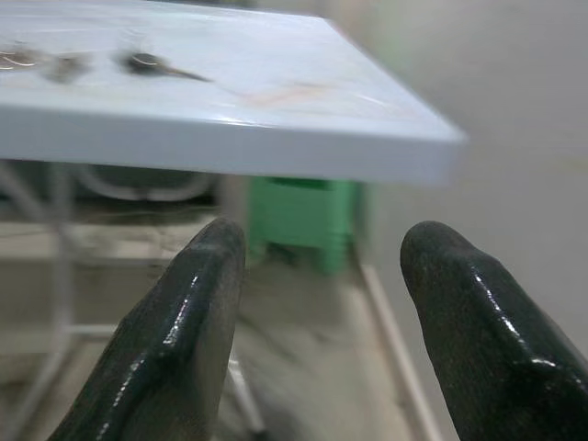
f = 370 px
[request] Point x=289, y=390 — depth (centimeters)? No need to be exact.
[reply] 93
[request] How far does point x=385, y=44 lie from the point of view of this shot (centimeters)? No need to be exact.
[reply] 92
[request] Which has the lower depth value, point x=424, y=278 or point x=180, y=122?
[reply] point x=424, y=278
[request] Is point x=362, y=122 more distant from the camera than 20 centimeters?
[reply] Yes
